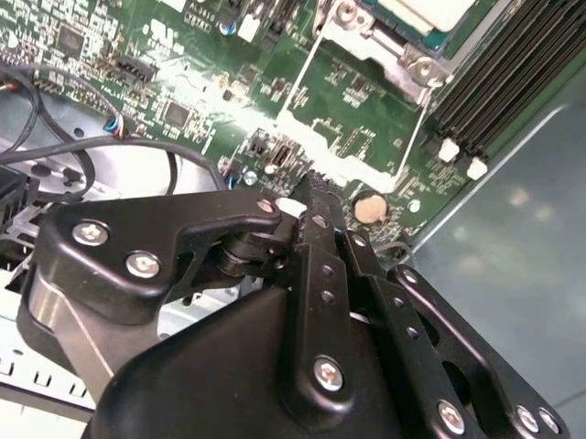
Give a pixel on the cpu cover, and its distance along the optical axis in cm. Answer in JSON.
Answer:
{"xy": [363, 38], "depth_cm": 16.6}

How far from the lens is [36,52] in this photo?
17.8 centimetres

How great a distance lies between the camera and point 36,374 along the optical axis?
0.190m

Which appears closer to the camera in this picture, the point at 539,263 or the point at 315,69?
the point at 315,69

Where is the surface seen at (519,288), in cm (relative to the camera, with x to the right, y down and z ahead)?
(15.7, 4.9, 24.7)

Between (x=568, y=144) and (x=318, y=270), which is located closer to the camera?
(x=318, y=270)

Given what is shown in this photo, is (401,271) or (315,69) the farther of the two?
(315,69)

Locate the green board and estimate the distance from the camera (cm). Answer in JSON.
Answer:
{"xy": [348, 137], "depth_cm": 20.0}

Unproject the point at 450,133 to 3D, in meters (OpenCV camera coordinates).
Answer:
(0.083, -0.044, 0.188)

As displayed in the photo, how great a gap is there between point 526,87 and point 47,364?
0.922ft

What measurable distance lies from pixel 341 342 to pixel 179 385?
31 mm

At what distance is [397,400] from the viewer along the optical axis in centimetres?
7.2

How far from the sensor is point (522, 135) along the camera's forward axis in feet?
0.631

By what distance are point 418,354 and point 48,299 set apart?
7.6cm

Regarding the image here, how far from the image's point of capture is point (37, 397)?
20.0 centimetres

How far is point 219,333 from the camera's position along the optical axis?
0.067m

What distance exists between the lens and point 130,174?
230 mm

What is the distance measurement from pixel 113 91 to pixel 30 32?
0.140 feet

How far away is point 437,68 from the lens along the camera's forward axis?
6.84 inches
